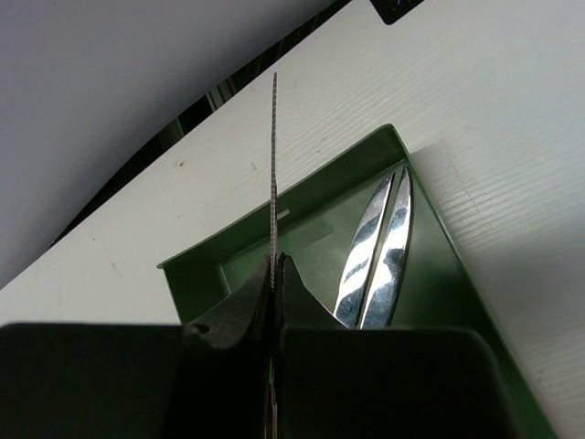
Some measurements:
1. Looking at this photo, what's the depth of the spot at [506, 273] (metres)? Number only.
0.215
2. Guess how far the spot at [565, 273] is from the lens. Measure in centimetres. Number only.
20.2
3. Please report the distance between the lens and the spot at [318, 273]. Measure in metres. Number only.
0.268
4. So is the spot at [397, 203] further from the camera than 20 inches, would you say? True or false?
False
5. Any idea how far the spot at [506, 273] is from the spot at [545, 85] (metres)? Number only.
0.115
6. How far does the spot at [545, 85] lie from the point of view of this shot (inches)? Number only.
8.3
